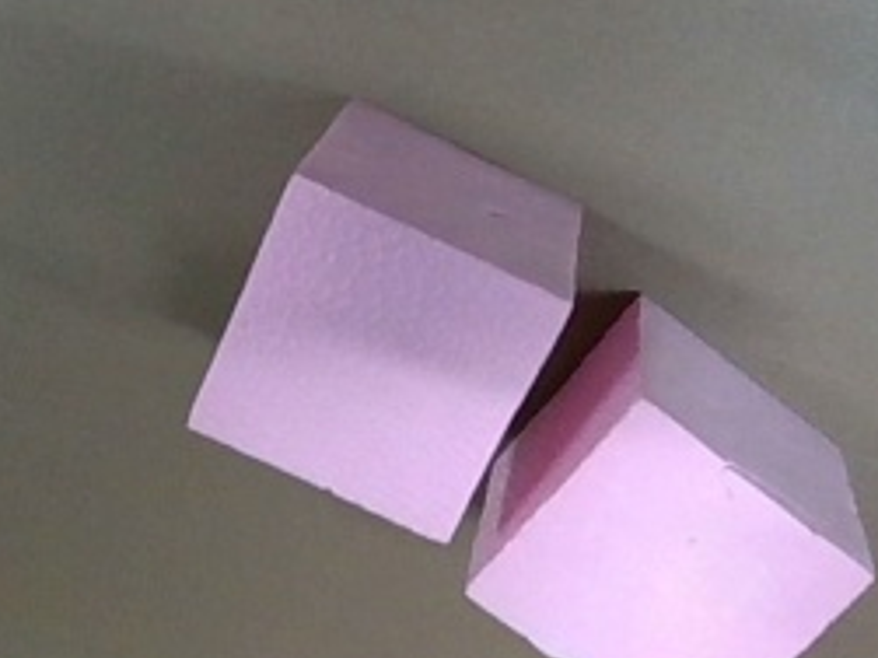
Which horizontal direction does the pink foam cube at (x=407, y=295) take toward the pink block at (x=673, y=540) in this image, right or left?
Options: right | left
right
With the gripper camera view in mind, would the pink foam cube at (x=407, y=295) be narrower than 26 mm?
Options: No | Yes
No
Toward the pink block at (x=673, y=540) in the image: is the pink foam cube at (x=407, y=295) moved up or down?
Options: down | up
down
